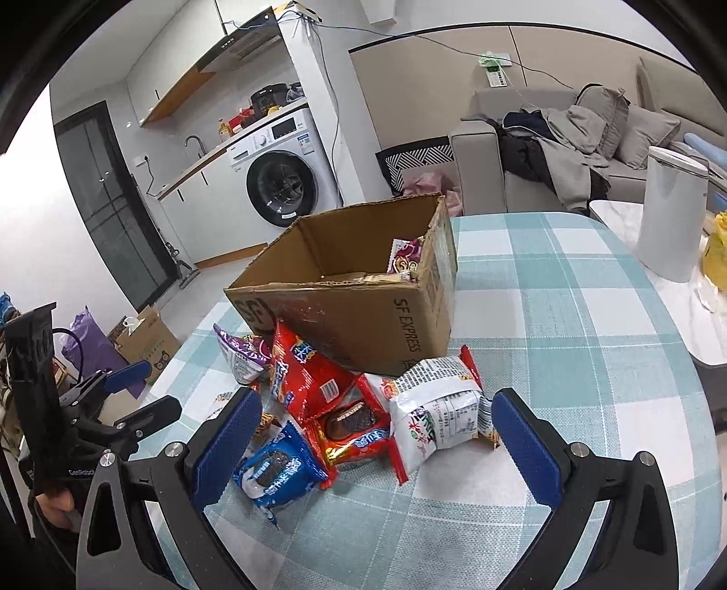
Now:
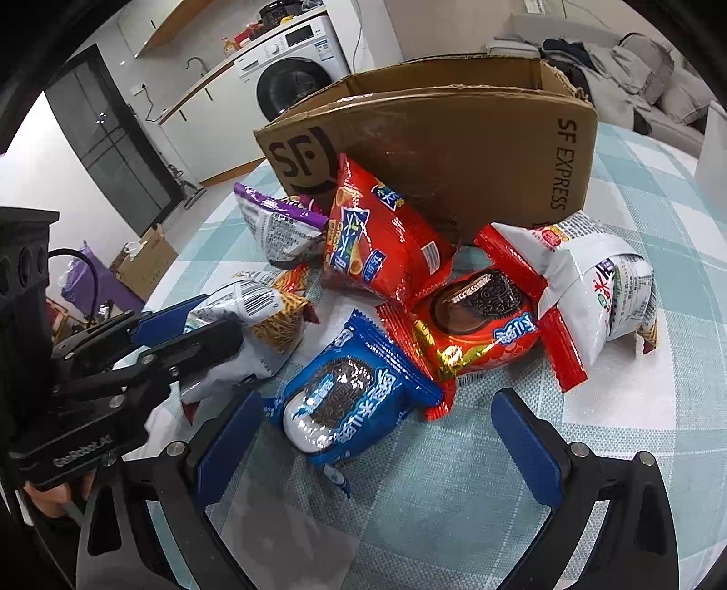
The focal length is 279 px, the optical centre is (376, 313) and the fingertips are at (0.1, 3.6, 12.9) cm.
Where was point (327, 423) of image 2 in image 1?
[264, 485]
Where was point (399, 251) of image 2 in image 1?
[303, 391]
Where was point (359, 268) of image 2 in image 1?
[282, 400]
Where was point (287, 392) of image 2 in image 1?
[245, 466]
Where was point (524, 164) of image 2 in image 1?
[382, 328]
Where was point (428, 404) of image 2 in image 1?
[321, 479]
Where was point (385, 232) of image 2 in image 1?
[296, 379]
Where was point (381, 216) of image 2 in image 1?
[294, 368]
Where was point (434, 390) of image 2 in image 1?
[323, 471]
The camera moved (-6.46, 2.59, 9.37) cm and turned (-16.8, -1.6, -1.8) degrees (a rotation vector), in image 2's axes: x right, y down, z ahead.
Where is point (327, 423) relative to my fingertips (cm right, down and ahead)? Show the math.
Match in image 1: (264, 485)
Lens distortion: too large to triangulate
Depth: about 11.4 cm
Right of the camera: about -2.1 cm
Down from the camera: about 4.8 cm
From the fingertips = (right, down, depth) - fingertips = (-2.1, 4.8, 11.4) - (0.1, 3.6, 12.9) = (-2.2, 1.2, -1.5) cm
Would the fingertips close on that exact spot? maybe
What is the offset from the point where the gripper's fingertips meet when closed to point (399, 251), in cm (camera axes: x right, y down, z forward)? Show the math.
Match in image 1: (303, 391)
Lens distortion: too large to triangulate
Depth: about 12.8 cm
Right of the camera = (x - centre x) * depth / focal length = (399 - 376) * 12.8 / 279 = 1.1 cm
Down from the camera = (y - centre y) * depth / focal length = (251 - 313) * 12.8 / 279 = -2.8 cm
From the fingertips = (right, down, depth) - fingertips = (1.1, -2.8, 12.8) - (0.1, 3.6, 12.9) = (1.0, -6.4, -0.1) cm
Would the fingertips close on that exact spot? no
